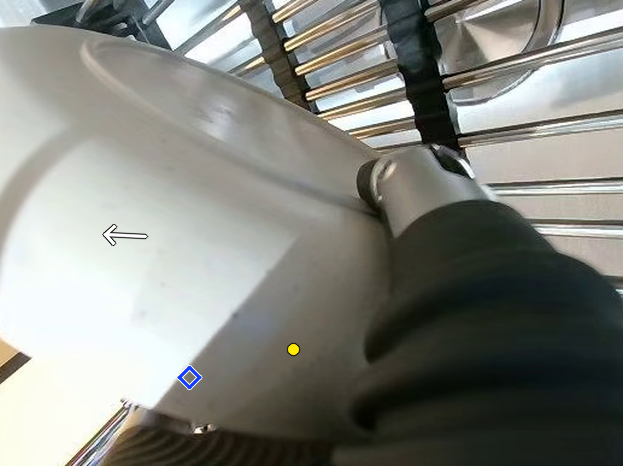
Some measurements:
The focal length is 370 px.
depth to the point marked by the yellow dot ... 76 mm
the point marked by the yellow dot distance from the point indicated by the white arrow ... 45 mm
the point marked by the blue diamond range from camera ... 71 mm
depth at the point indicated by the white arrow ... 71 mm
